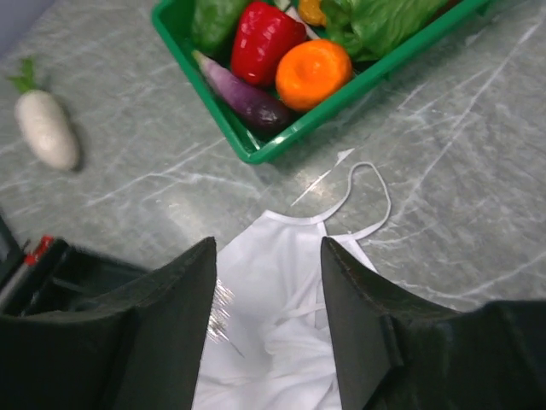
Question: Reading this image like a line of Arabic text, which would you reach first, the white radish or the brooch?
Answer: the brooch

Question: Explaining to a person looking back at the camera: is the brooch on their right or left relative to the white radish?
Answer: left

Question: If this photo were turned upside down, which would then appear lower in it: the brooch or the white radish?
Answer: the white radish

